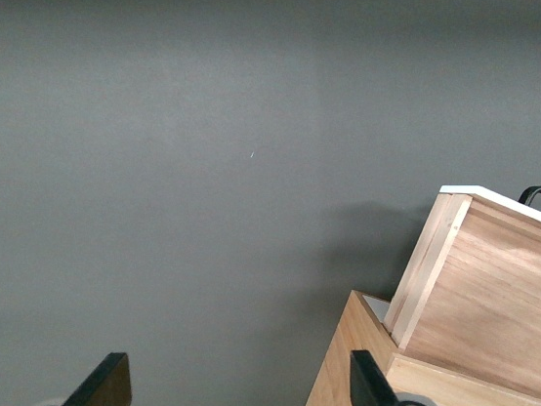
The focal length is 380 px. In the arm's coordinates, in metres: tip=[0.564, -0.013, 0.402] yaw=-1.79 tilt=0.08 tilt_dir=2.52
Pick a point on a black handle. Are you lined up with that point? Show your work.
Black handle: pixel (530, 192)
Going straight down, the gripper lands at: (267, 231)
Gap right in the picture ~ 0.298 m
Gap up in the picture ~ 0.060 m
Picture right, in the arm's axes = (cos(yaw), sin(yaw)) = (cos(-1.79), sin(-1.79)) = (-0.217, -0.976)
Picture up, in the arm's axes = (-sin(yaw), cos(yaw)) = (0.976, -0.217)
Move = gap right * picture right + gap up * picture up = 0.298 * (-0.217, -0.976) + 0.060 * (0.976, -0.217) = (-0.006, -0.304) m
Target = tip + move = (0.564, -0.013) + (-0.006, -0.304) = (0.558, -0.317) m
Distance to move = sqrt((-0.006)**2 + (-0.304)**2) = 0.304 m
Lined up (within 0.02 m)? 0.304 >= 0.02, so no
